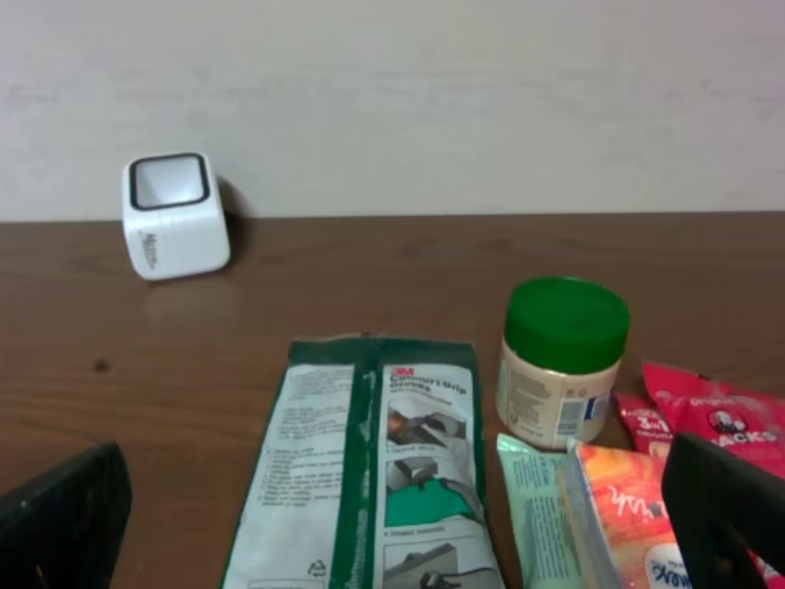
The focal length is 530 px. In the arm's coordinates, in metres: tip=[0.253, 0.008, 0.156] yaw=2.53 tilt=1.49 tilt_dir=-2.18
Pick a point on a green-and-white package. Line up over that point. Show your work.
Green-and-white package: pixel (532, 467)
Spot straight below the gripper: below the image
Error right in the image ~ 0.069 m
Error up in the image ~ 0.134 m
Image right, in the arm's axes = (cos(yaw), sin(yaw)) = (cos(2.53), sin(2.53)) = (-0.819, 0.574)
Image up, in the arm's axes = (-sin(yaw), cos(yaw)) = (-0.574, -0.819)
Move = error right * image right + error up * image up = 0.069 * (-0.819, 0.574) + 0.134 * (-0.574, -0.819) = (-0.133, -0.070) m
Goal = tip + move = (0.253, 0.008) + (-0.133, -0.070) = (0.120, -0.062) m
Distance to move = sqrt((-0.133)**2 + (-0.070)**2) = 0.150 m
Lined up before moving (within 0.02 m)? 0.150 >= 0.02, so no
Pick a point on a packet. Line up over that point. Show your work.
Packet: pixel (362, 516)
Spot straight below the gripper: below the image
Error right in the image ~ -0.020 m
Error up in the image ~ 0.109 m
Image right, in the arm's axes = (cos(yaw), sin(yaw)) = (cos(2.53), sin(2.53)) = (-0.819, 0.574)
Image up, in the arm's axes = (-sin(yaw), cos(yaw)) = (-0.574, -0.819)
Move = error right * image right + error up * image up = -0.020 * (-0.819, 0.574) + 0.109 * (-0.574, -0.819) = (-0.046, -0.101) m
Goal = tip + move = (0.253, 0.008) + (-0.046, -0.101) = (0.207, -0.093) m
Distance to move = sqrt((-0.046)**2 + (-0.101)**2) = 0.111 m
Lined up before moving (within 0.02 m)? 0.111 >= 0.02, so no
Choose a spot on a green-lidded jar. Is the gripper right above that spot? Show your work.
Green-lidded jar: pixel (568, 316)
Spot straight below the gripper: below the image
Error right in the image ~ 0.094 m
Error up in the image ~ 0.182 m
Image right, in the arm's axes = (cos(yaw), sin(yaw)) = (cos(2.53), sin(2.53)) = (-0.819, 0.574)
Image up, in the arm's axes = (-sin(yaw), cos(yaw)) = (-0.574, -0.819)
Move = error right * image right + error up * image up = 0.094 * (-0.819, 0.574) + 0.182 * (-0.574, -0.819) = (-0.181, -0.095) m
Goal = tip + move = (0.253, 0.008) + (-0.181, -0.095) = (0.072, -0.087) m
Distance to move = sqrt((-0.181)**2 + (-0.095)**2) = 0.204 m
Lined up (within 0.02 m)? 0.204 >= 0.02, so no
